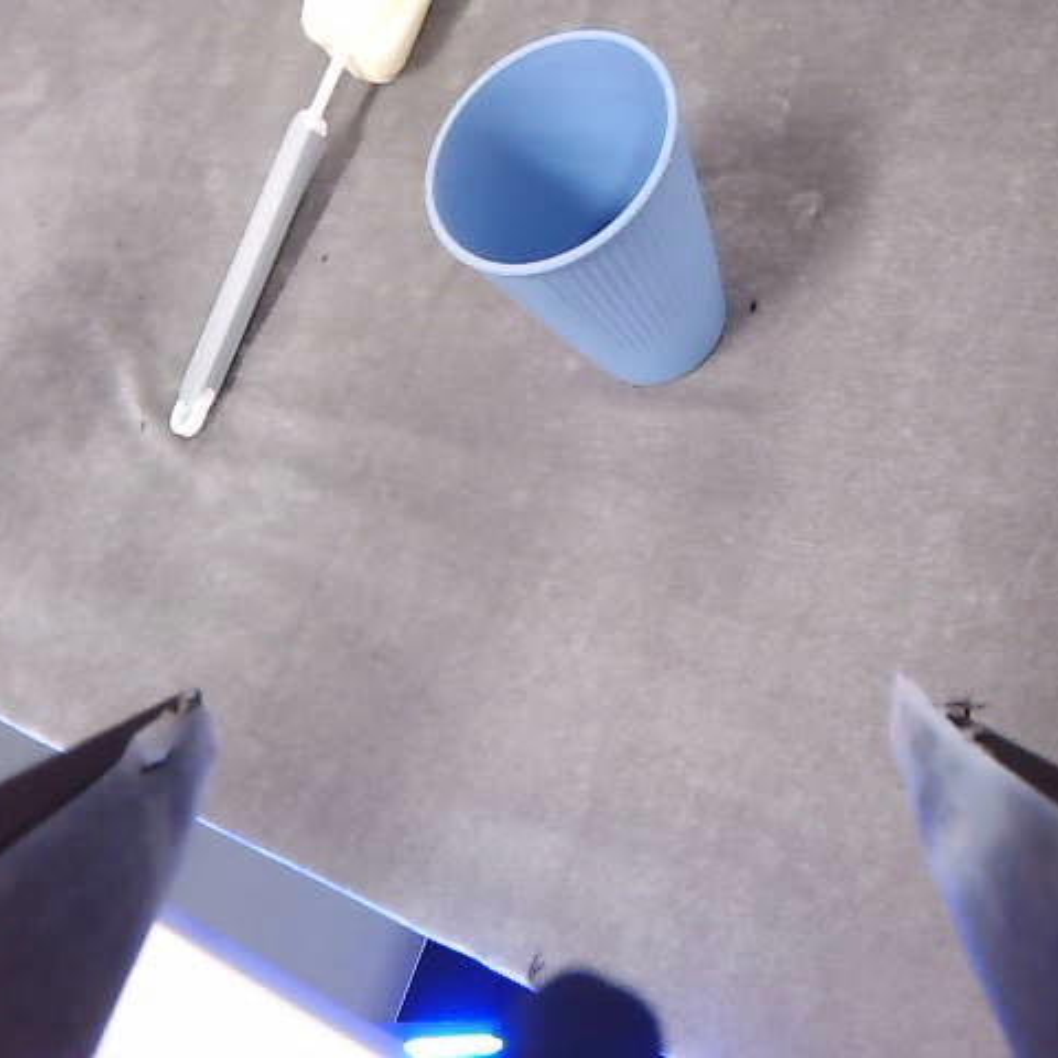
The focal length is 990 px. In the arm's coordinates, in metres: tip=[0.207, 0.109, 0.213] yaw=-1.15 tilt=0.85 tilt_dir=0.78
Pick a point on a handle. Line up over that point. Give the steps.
Handle: pixel (303, 148)
Where the gripper would land: (803, 860)
Offset right in the image ≈ -0.201 m
Offset up in the image ≈ 0.325 m
Image right, in the arm's axes = (cos(yaw), sin(yaw)) = (cos(-1.15), sin(-1.15)) = (0.408, -0.913)
Image up, in the arm's axes = (-sin(yaw), cos(yaw)) = (0.913, 0.408)
Move = offset right × image right + offset up × image up = -0.201 × (0.408, -0.913) + 0.325 × (0.913, 0.408) = (0.215, 0.316) m
Goal = tip + move = (0.207, 0.109) + (0.215, 0.316) = (0.422, 0.425) m
Distance to move = √(0.215² + 0.316²) = 0.382 m
Lined up to begin with (within 0.02 m)? 0.382 ≥ 0.02, so no
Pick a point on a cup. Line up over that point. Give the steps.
Cup: pixel (560, 177)
Where the gripper would land: (803, 860)
Offset right in the image ≈ -0.053 m
Offset up in the image ≈ 0.226 m
Image right, in the arm's axes = (cos(yaw), sin(yaw)) = (cos(-1.15), sin(-1.15)) = (0.408, -0.913)
Image up, in the arm's axes = (-sin(yaw), cos(yaw)) = (0.913, 0.408)
Move = offset right × image right + offset up × image up = -0.053 × (0.408, -0.913) + 0.226 × (0.913, 0.408) = (0.185, 0.141) m
Goal = tip + move = (0.207, 0.109) + (0.185, 0.141) = (0.392, 0.250) m
Distance to move = √(0.185² + 0.141²) = 0.233 m
Lined up to begin with (within 0.02 m)? 0.233 ≥ 0.02, so no
